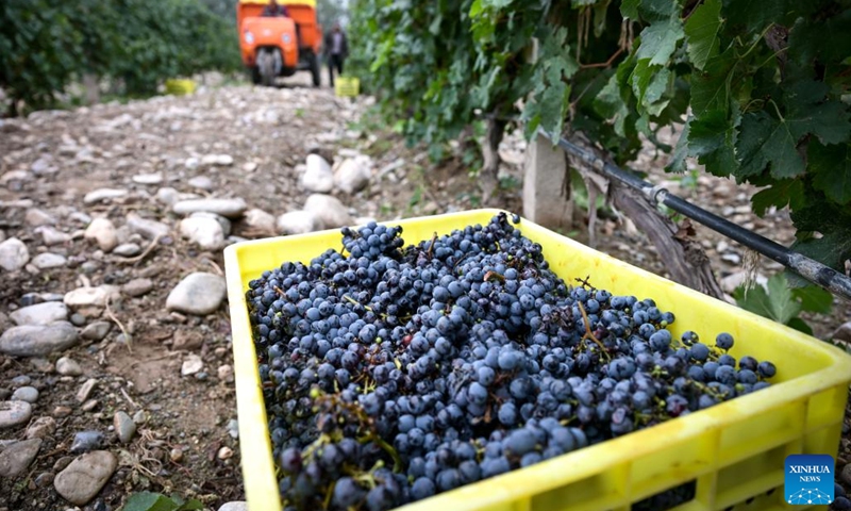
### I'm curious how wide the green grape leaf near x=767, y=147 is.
Just about 0.110 metres.

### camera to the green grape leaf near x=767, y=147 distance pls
Somewhere near 0.964 metres.

